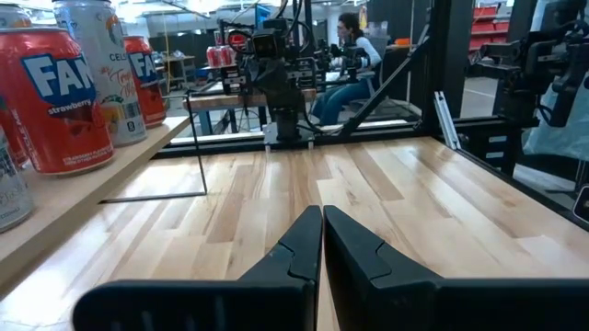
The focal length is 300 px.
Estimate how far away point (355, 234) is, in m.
0.079
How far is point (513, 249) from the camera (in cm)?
34.9
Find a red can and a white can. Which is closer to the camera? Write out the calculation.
Red can: pixel (48, 90), depth ≈ 23.9 cm
White can: pixel (86, 17), depth ≈ 29.6 cm
Compare the depths: 23.9 < 29.6
Closer: red can
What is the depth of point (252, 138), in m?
0.800
